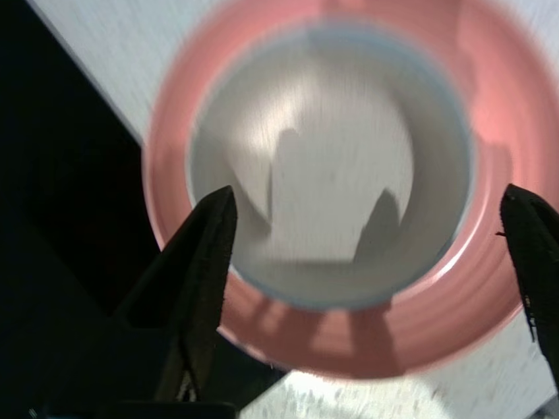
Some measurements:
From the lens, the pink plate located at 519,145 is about 0.204 metres away.
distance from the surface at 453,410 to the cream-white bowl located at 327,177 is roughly 0.138 metres
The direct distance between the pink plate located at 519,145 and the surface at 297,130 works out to 0.112 metres.
